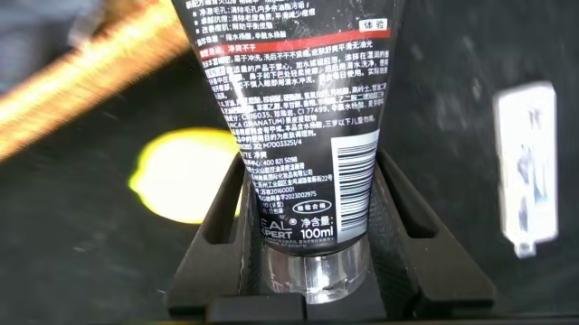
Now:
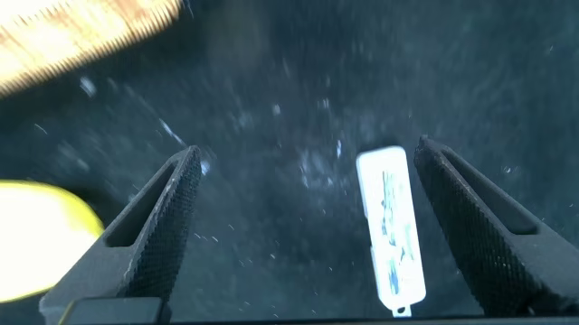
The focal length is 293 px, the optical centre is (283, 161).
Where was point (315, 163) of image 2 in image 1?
[451, 105]
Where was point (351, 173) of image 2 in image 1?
[487, 114]
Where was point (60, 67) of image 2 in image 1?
hidden
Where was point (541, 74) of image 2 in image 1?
out of view
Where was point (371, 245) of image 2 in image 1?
[502, 184]
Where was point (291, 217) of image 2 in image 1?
[424, 157]
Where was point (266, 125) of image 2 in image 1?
[405, 68]
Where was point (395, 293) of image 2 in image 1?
[524, 231]
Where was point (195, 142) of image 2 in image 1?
hidden
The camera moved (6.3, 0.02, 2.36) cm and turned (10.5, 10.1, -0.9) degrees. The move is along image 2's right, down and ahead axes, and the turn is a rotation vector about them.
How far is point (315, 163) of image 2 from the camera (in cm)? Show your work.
In image 1: (451, 105)
Lens distortion: small
Corrected for the turn = (451, 105) rotated by (-10.5, -10.1, 0.9) degrees = (386, 164)
Parallax in x = 386 − 315 = 71 px
Pixels from centre = 386 − 283 = 103 px
Depth = (focal length × move right − pixels from centre × move ahead) ÷ parallax = (293 × 6.3 − 103 × 2.36) ÷ 71 = (1845.9 − 243.08) ÷ 71 = 1602.82 ÷ 71 = 22.6 cm
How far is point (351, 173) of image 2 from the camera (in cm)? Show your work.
In image 1: (487, 114)
Lens distortion: small
Corrected for the turn = (487, 114) rotated by (-10.5, -10.1, 0.9) degrees = (417, 173)
Parallax in x = 417 − 351 = 66 px
Pixels from centre = 417 − 283 = 134 px
Depth = (focal length × move right − pixels from centre × move ahead) ÷ parallax = (293 × 6.3 − 134 × 2.36) ÷ 66 = (1845.9 − 316.24) ÷ 66 = 1529.66 ÷ 66 = 23.2 cm
